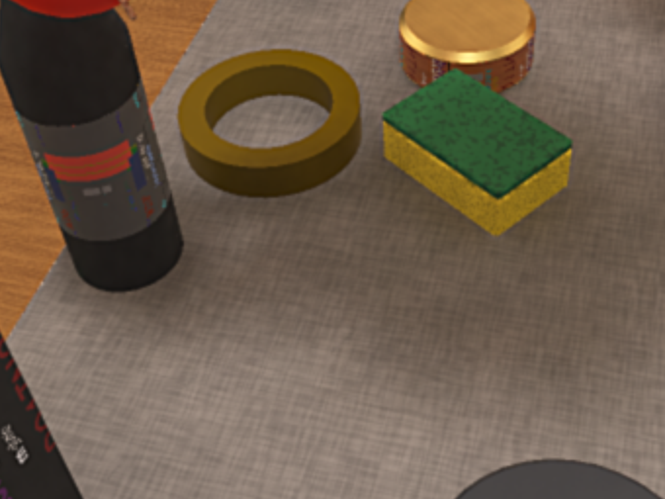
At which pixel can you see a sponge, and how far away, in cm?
[476,149], 55.4 cm

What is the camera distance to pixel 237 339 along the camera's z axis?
523 millimetres

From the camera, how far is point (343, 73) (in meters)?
0.624

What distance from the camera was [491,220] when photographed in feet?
1.801

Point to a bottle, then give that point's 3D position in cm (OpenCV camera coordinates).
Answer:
[90,141], at (-11.0, -4.9, 47.4)

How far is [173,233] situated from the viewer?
54.9 centimetres

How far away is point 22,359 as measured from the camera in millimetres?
525

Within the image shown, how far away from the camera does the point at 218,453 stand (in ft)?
1.574
